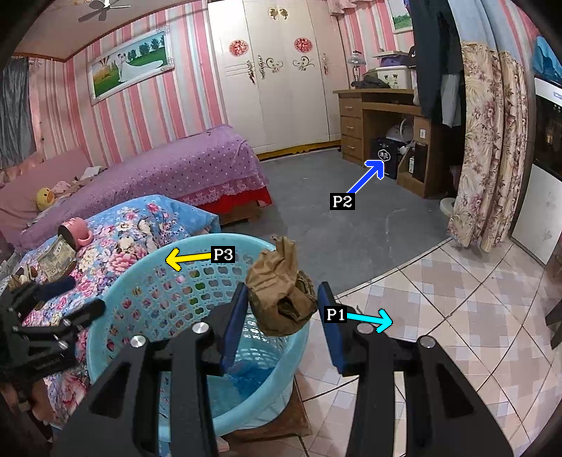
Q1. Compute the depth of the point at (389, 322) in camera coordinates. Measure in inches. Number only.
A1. 24.5

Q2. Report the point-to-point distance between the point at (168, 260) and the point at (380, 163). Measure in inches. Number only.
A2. 71.5

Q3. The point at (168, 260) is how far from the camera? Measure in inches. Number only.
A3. 10.7

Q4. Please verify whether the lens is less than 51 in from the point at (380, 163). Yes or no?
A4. No.

